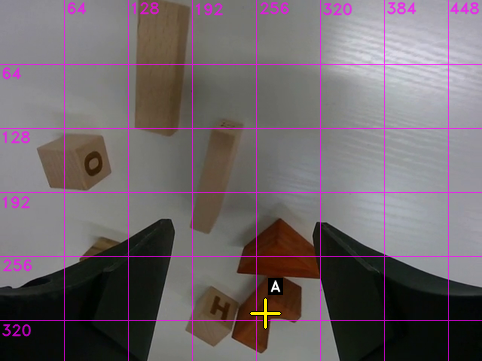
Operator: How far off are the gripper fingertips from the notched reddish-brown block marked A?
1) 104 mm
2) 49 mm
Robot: 1
